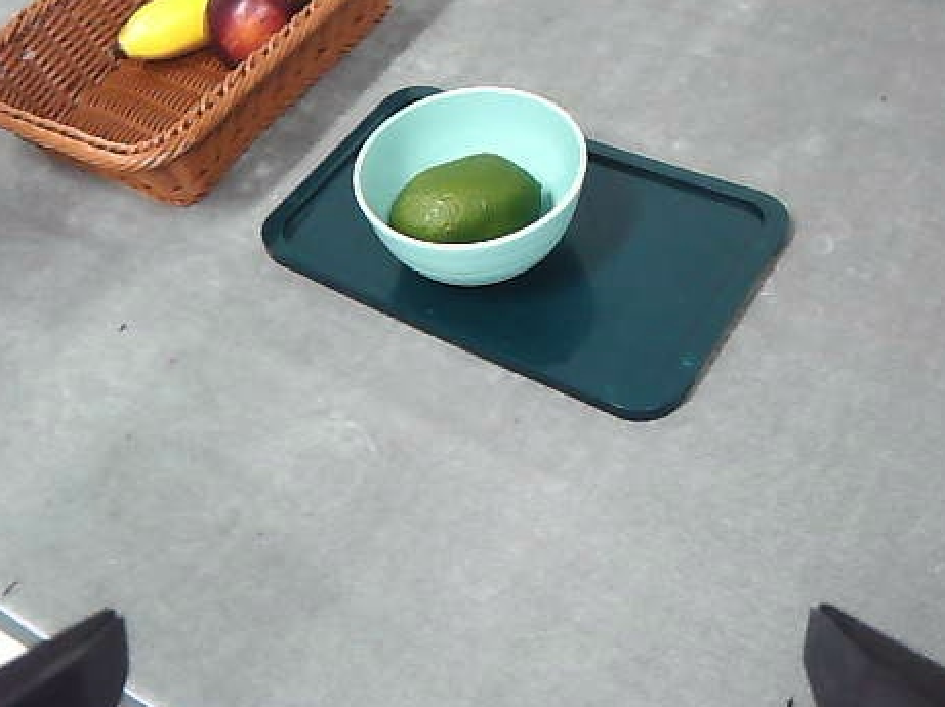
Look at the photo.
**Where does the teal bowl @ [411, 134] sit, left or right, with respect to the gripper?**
Left.

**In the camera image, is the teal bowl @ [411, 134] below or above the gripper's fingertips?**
Above.

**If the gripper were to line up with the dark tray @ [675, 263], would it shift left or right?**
Right.

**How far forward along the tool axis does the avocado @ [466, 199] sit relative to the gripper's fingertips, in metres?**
0.37 metres.

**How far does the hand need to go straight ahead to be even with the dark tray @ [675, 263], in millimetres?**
384 millimetres.

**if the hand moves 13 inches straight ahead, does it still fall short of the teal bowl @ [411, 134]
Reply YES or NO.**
YES.

